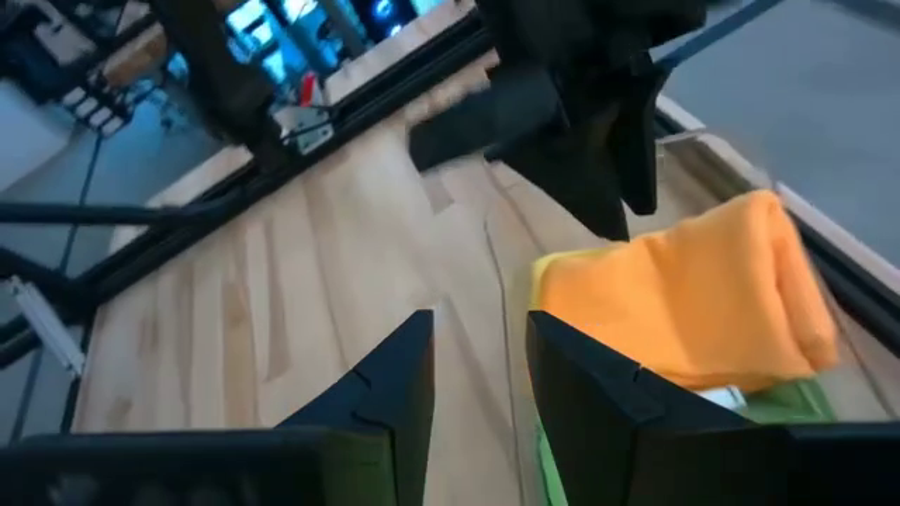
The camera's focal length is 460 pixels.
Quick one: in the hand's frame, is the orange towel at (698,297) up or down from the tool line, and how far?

Down 63 millimeters.

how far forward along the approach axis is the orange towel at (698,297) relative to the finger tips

146 millimeters.

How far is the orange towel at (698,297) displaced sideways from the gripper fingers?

Right 136 millimeters.

